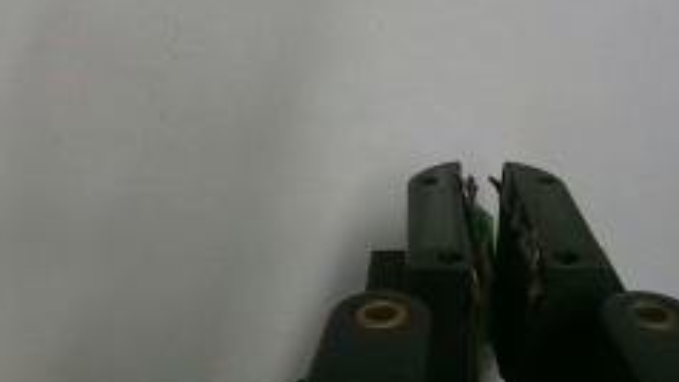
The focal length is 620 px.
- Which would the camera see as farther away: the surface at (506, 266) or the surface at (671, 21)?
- The surface at (671, 21).
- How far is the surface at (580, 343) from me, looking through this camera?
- 7.4 centimeters.
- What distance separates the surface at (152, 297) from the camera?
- 10.9 centimeters.
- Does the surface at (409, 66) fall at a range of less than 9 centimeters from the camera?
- No.
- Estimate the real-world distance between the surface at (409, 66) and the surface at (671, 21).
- 6.5 centimeters.
